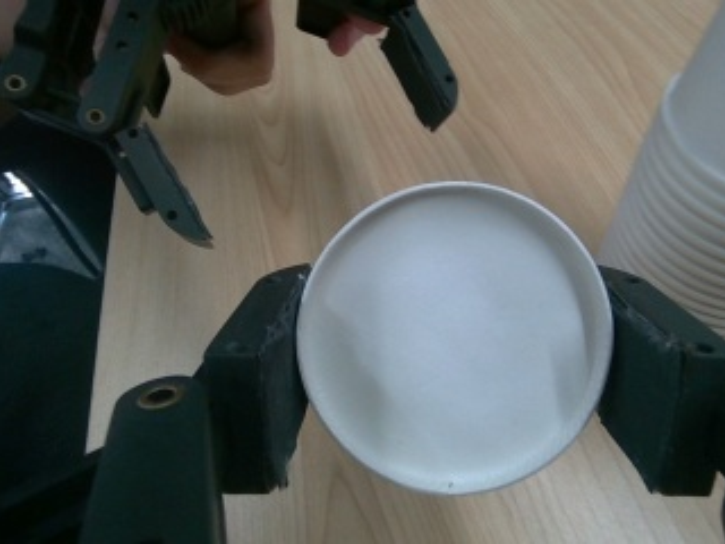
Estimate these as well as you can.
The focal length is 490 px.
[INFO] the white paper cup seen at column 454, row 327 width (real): 5.2 centimetres.
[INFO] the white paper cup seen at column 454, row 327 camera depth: 8.6 centimetres.
